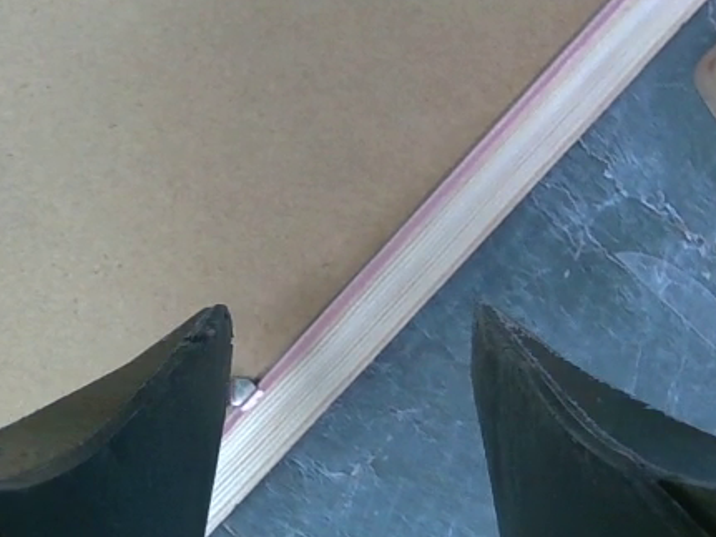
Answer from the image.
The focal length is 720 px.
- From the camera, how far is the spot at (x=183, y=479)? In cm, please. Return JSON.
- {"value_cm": 10.9}
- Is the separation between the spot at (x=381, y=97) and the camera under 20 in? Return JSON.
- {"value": true}
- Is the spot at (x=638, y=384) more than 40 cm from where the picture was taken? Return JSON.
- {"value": false}
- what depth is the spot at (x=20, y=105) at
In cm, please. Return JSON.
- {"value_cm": 17.2}
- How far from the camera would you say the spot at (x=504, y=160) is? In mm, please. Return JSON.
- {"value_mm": 179}
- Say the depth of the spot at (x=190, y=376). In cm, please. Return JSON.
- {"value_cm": 11.3}
